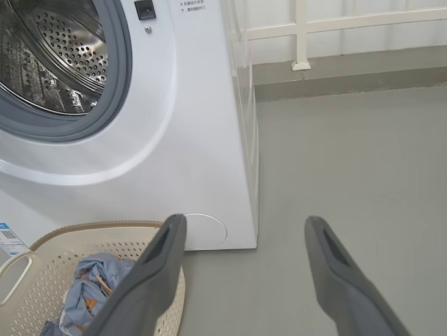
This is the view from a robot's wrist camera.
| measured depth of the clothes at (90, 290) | 0.466m |
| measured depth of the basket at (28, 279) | 0.506m |
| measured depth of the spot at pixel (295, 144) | 0.875m |
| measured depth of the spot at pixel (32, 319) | 0.499m |
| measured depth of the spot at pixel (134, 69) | 0.404m |
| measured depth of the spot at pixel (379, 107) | 0.959m |
